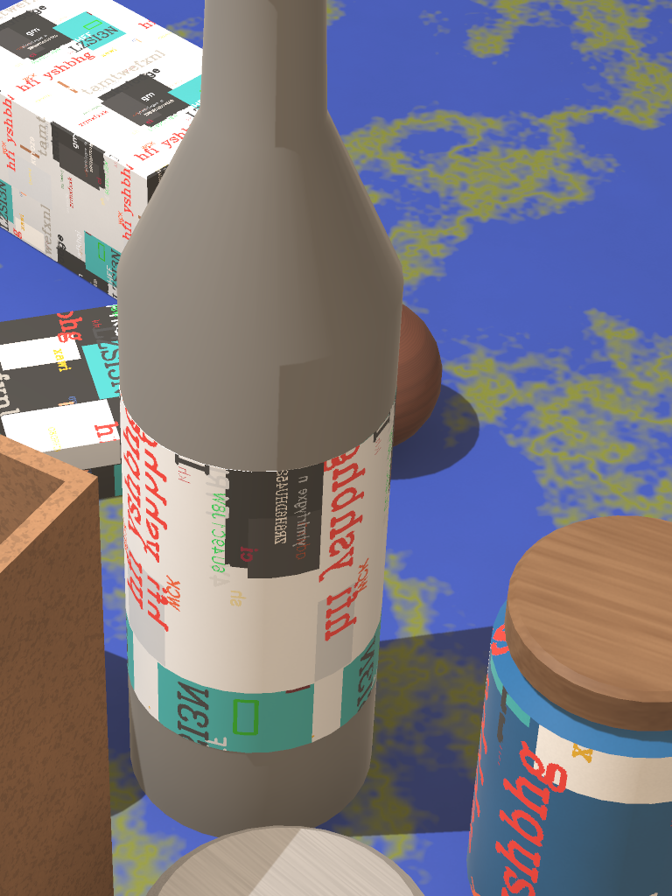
The camera is separated from the spot at (x=47, y=307) by 0.930 metres.
From the camera's viewpoint, the farther of the spot at (x=163, y=57) and the spot at (x=262, y=474) is the spot at (x=163, y=57).
The spot at (x=32, y=601) lies at roughly 0.524 metres from the camera.
The depth of the spot at (x=175, y=696) is 0.704 metres.
Depth-wise, the spot at (x=134, y=600) exceeds the spot at (x=173, y=877) by 0.113 metres.
The distance separating the spot at (x=134, y=600) and the spot at (x=175, y=696) is roughly 0.031 metres.
